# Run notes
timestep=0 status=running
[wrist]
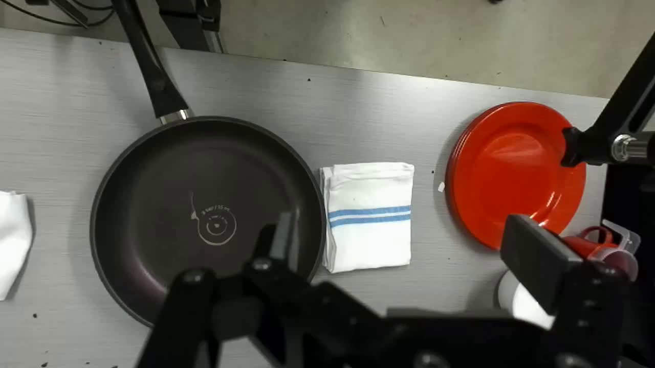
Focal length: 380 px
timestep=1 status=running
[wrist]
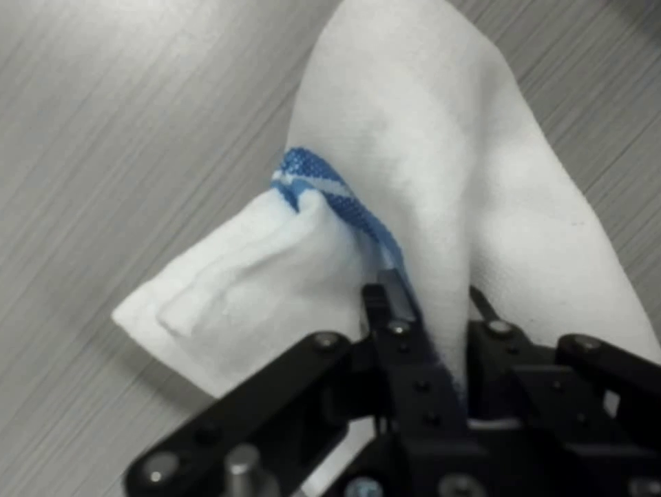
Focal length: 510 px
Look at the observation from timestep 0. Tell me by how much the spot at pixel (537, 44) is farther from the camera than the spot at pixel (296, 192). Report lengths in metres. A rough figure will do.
1.05 m more distance.

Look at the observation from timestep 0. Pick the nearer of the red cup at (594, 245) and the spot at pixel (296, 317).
Pretty sure it's the spot at pixel (296, 317).

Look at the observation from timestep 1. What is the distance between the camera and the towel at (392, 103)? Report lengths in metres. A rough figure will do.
About 0.14 m from the camera.

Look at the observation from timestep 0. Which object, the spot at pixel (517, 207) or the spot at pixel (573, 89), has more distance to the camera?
The spot at pixel (573, 89) is further away.

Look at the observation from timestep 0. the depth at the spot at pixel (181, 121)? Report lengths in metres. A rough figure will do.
Its depth is about 0.49 m.

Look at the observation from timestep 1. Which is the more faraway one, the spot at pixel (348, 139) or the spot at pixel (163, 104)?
The spot at pixel (163, 104).

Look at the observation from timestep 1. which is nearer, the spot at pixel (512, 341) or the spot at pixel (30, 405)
It's the spot at pixel (512, 341).

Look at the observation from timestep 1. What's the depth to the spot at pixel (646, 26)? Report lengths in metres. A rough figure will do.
I'd say 0.17 m.

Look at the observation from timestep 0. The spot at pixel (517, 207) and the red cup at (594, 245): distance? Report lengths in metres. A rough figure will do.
Roughly 0.13 m.

